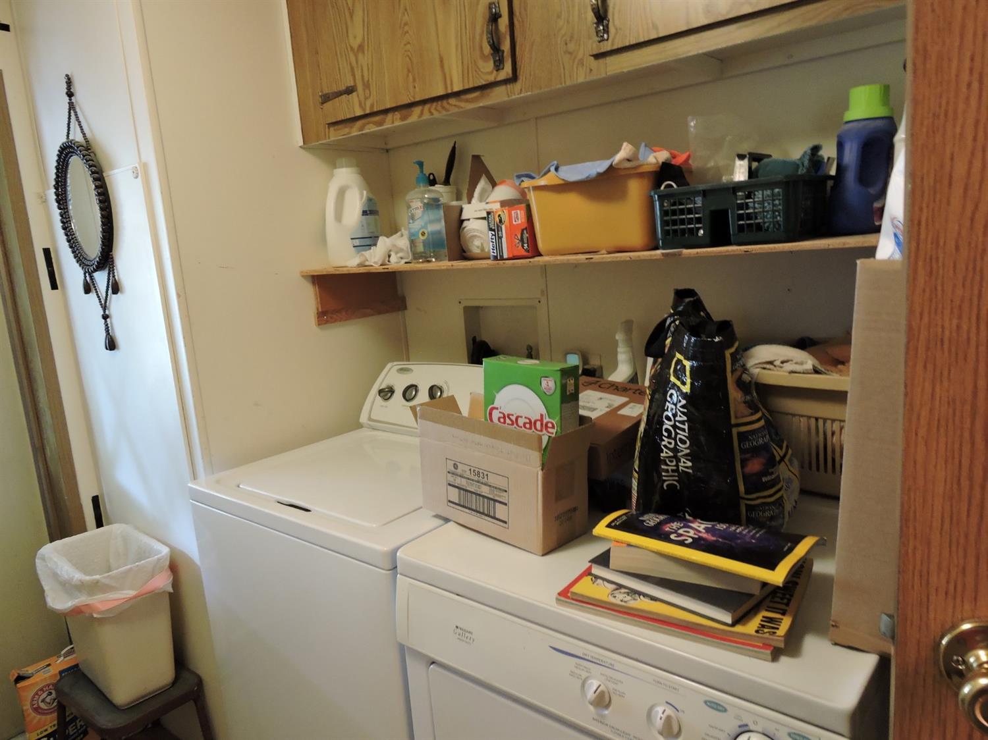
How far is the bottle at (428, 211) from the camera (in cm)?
155.8
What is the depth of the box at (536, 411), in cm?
116.7
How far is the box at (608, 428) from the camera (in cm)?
134.9
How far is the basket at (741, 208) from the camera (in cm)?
115.1
